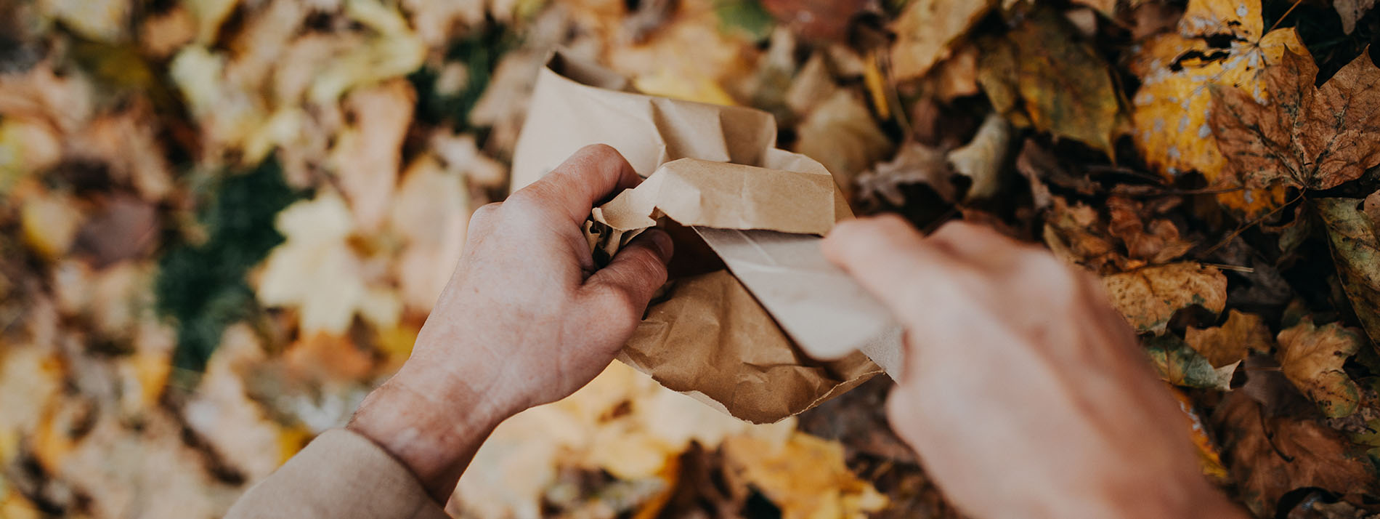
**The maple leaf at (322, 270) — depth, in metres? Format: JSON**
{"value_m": 0.512}

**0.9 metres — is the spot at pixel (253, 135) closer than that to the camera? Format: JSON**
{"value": true}

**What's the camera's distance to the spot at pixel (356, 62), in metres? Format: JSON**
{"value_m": 0.508}

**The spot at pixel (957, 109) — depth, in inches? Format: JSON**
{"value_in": 14.6}

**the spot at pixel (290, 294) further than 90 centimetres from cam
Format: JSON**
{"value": false}

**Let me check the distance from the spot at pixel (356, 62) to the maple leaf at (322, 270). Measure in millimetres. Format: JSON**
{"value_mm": 159}

